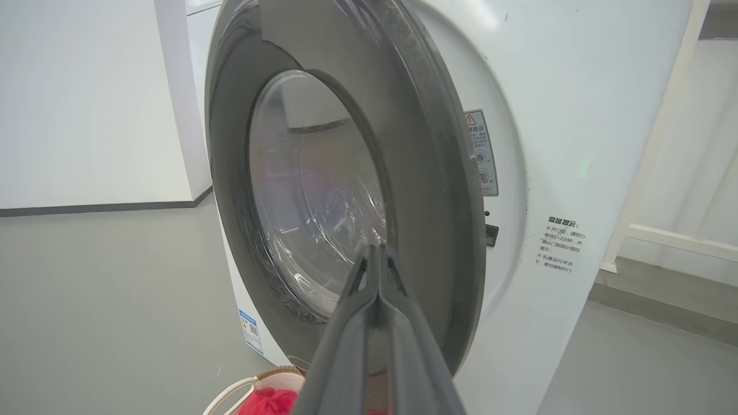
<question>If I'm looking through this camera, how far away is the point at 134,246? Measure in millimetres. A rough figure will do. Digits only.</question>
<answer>1262</answer>
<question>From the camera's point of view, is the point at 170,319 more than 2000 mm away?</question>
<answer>nope</answer>
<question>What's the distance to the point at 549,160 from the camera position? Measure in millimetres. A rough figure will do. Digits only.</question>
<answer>229</answer>
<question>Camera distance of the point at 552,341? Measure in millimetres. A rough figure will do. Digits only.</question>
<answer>274</answer>
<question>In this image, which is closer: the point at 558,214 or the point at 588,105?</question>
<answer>point at 588,105</answer>
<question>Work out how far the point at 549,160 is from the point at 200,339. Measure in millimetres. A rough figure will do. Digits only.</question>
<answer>885</answer>
